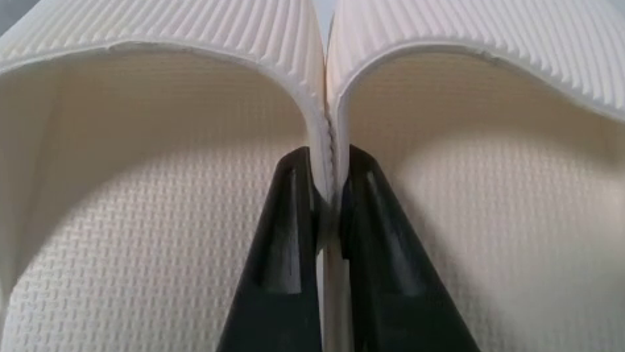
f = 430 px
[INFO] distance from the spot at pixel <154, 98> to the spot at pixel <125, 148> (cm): 2.8
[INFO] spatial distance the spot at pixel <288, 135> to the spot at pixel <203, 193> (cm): 4.9
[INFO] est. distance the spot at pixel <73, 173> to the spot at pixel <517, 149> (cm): 20.5
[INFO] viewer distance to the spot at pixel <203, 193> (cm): 20.6
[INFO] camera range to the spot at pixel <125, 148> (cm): 20.5
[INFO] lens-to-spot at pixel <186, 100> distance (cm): 20.6
